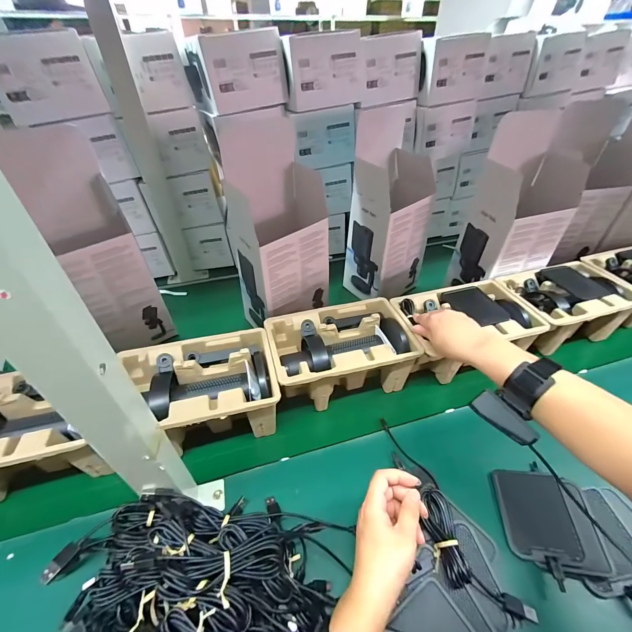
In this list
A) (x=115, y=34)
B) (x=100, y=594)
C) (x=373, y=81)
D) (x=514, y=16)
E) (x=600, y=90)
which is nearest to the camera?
(x=100, y=594)

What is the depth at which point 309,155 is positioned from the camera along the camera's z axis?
69.2 centimetres

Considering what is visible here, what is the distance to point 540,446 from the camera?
0.444 m

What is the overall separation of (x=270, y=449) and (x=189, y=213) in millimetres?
535

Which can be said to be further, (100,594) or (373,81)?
(373,81)

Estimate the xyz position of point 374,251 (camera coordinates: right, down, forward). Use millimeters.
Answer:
(119, -132, 635)

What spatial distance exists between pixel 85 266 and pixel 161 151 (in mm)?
300

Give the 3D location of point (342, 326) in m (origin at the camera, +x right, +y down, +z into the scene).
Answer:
(0.046, 0.018, 0.548)

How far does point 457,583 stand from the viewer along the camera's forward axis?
0.324m

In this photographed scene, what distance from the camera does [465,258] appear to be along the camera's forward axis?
66.9 cm

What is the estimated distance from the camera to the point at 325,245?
56.6 cm

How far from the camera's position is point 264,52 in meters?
0.567

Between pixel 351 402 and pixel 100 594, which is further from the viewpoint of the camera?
pixel 351 402

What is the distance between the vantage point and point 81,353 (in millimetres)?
199

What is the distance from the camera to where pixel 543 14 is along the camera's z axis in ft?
4.675

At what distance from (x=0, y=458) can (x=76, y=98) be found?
0.566 meters

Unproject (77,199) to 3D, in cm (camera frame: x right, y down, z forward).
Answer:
(-40.6, -19.9, 52.9)

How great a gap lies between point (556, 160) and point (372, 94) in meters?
0.389

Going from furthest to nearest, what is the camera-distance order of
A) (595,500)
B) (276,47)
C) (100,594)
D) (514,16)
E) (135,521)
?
(514,16) > (276,47) > (595,500) > (135,521) > (100,594)

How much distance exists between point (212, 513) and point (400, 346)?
0.340 meters

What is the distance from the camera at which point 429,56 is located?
64.6 cm

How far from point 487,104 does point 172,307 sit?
908 millimetres
